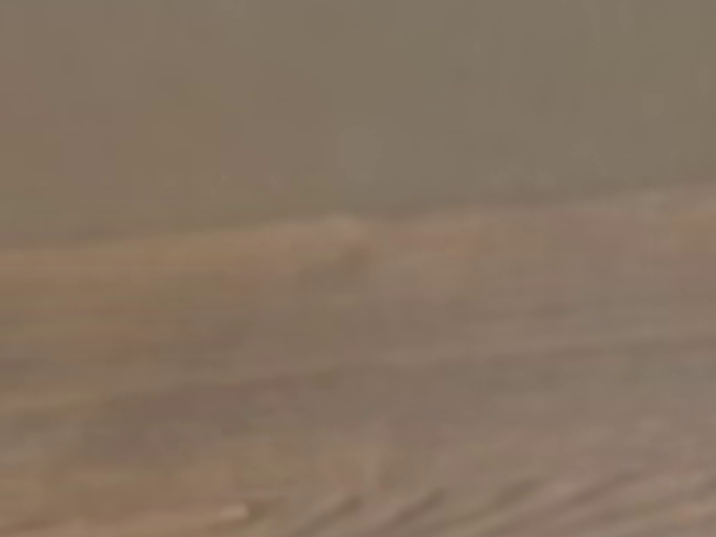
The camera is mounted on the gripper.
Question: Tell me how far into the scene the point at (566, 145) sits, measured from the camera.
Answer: 61.2 centimeters.

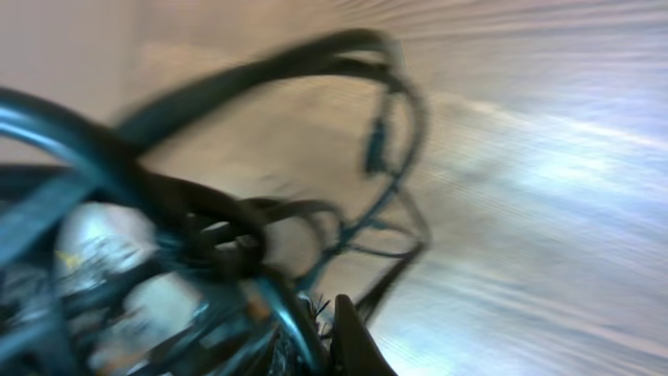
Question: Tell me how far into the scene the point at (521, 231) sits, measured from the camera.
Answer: 33.2 centimeters.

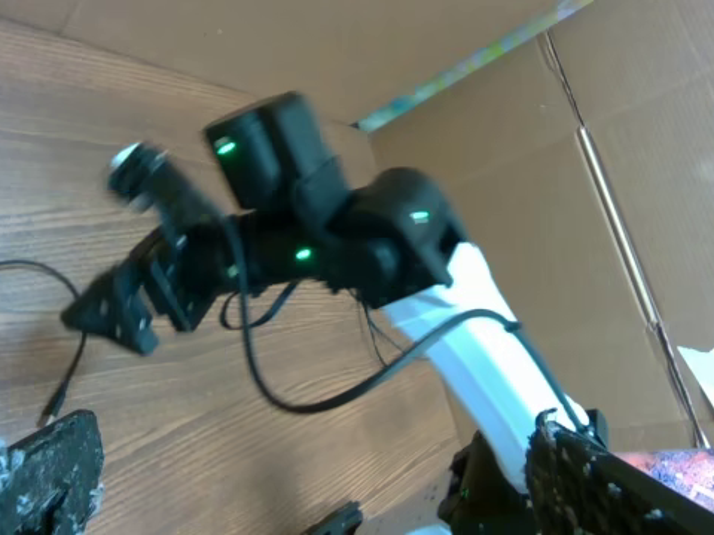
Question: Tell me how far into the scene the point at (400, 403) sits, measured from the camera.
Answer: 98.2 centimeters.

